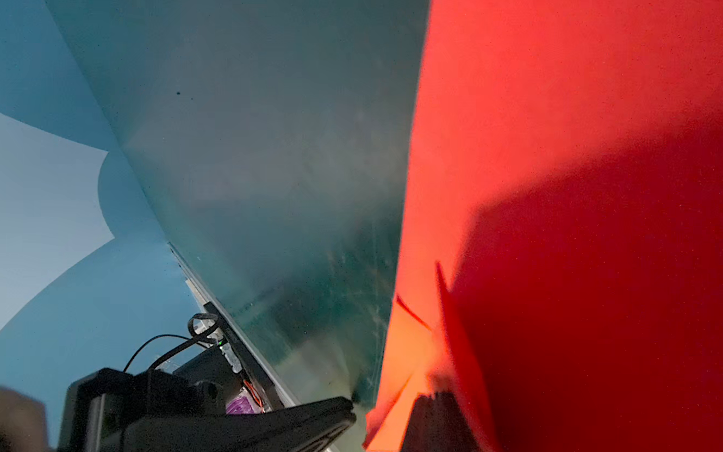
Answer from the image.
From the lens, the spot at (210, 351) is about 47.0 centimetres away.
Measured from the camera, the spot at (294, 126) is 9.6 centimetres away.
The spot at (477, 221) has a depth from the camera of 5.9 centimetres.
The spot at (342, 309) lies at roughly 13.1 centimetres from the camera.
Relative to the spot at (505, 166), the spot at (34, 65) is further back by 50.3 centimetres.
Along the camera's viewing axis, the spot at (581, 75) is 3.6 centimetres out.
